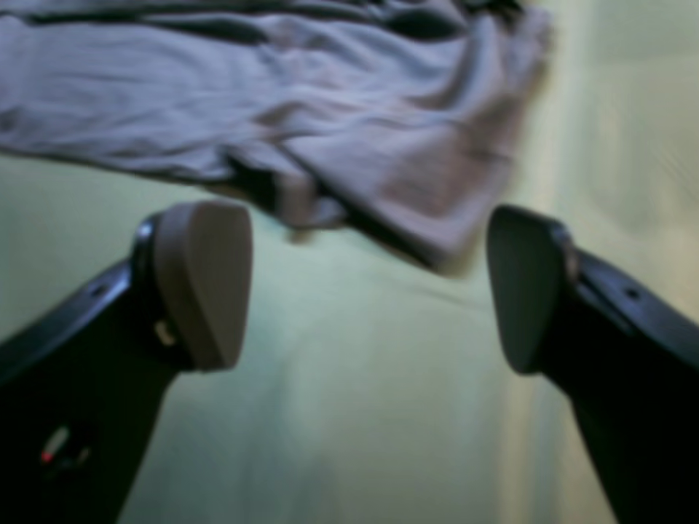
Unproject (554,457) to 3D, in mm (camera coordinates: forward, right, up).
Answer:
(188, 100, -95)

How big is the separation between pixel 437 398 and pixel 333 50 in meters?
0.318

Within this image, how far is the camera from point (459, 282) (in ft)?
0.791

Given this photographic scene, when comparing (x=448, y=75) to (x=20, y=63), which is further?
(x=20, y=63)

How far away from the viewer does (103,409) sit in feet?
0.217

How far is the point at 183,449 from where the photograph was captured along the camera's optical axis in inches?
8.48

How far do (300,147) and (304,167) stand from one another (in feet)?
0.067

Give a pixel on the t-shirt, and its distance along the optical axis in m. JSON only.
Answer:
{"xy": [266, 109], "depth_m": 0.335}

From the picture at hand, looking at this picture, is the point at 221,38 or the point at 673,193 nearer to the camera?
the point at 673,193

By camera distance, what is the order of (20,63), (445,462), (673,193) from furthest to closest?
(20,63) > (673,193) > (445,462)

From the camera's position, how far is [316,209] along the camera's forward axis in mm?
279

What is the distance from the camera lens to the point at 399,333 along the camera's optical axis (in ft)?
0.760

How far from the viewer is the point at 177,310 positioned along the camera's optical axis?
0.075 meters

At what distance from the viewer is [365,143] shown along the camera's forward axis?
29.1cm

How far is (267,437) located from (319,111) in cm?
24.4

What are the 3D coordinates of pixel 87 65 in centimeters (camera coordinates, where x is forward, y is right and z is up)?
(39.9, -25.5, 19.2)

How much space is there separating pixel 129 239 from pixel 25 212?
9.5 centimetres

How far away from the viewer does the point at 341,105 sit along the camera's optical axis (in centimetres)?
32.6
